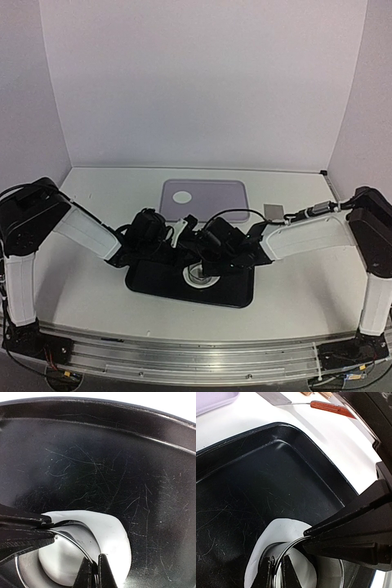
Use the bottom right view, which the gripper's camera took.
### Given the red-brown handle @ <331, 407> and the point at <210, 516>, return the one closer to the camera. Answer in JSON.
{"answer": "point at <210, 516>"}

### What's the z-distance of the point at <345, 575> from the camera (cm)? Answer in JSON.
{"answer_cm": 14.7}

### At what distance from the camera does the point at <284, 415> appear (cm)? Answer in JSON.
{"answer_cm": 21.0}

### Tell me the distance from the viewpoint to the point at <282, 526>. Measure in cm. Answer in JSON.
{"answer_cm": 13.2}

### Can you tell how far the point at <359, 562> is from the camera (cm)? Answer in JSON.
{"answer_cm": 10.2}

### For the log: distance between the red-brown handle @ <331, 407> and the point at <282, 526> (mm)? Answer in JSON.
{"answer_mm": 222}

